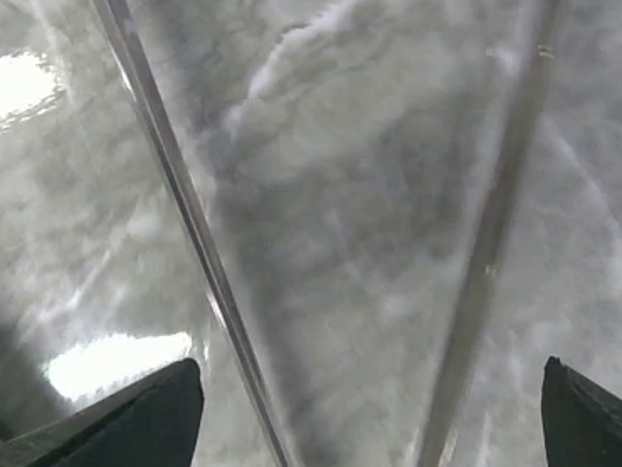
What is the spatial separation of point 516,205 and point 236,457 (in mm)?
112

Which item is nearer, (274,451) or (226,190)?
(226,190)

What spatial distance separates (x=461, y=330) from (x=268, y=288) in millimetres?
59

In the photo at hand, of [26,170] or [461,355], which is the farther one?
[461,355]

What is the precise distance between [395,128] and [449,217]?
0.03 metres

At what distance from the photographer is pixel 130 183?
0.17m

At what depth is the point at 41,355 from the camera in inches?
7.24

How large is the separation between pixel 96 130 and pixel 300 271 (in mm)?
62

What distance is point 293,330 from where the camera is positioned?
0.619 feet

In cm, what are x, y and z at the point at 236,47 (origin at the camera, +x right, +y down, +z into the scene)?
(-1.8, -4.5, 16.9)

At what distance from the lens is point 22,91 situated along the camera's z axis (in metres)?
0.17

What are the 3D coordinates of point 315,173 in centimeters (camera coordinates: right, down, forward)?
(0.1, -1.6, 17.8)

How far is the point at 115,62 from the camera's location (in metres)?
0.17

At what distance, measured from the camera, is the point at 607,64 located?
178 millimetres

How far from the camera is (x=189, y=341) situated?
0.19 meters

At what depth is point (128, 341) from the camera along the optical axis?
0.18m

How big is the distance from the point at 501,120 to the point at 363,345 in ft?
0.24

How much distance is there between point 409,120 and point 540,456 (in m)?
0.12

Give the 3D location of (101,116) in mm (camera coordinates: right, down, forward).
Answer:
(-50, -28, 170)

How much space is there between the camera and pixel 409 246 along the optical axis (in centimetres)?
18.6
